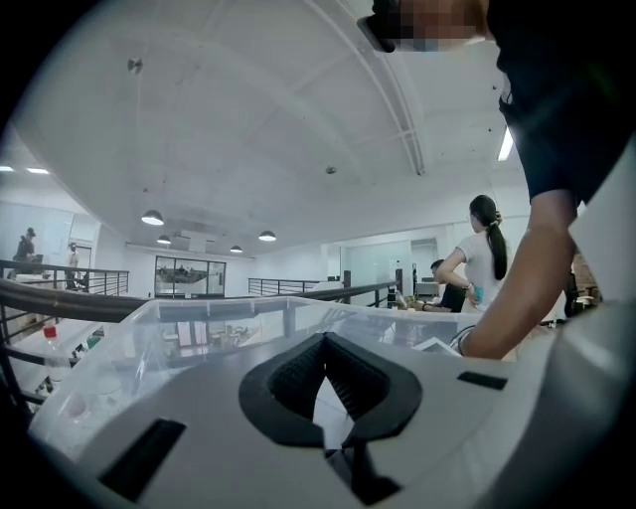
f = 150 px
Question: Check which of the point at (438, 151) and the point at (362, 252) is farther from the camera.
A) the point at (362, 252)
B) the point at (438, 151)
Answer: A

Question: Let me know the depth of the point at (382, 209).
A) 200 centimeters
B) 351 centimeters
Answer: B

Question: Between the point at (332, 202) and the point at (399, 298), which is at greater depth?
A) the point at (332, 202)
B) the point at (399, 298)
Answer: A

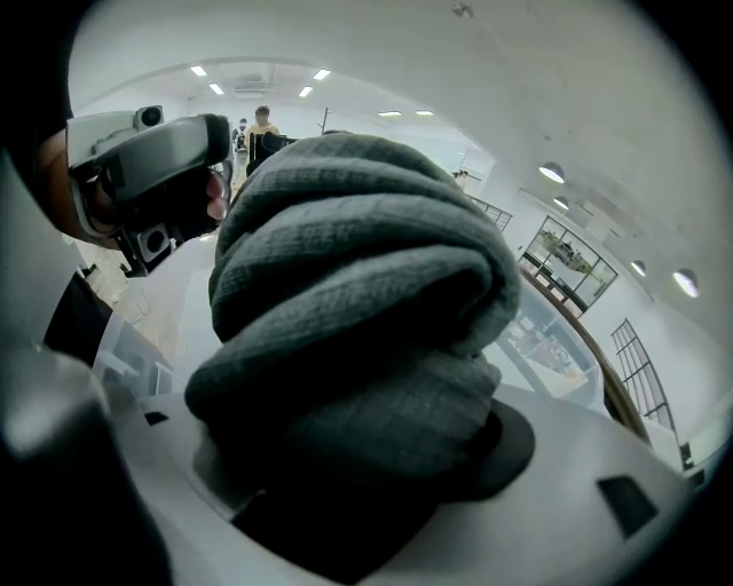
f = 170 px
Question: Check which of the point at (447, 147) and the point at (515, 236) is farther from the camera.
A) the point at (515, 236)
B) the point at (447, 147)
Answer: A

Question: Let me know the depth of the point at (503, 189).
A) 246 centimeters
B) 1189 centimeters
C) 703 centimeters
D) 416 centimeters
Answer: D

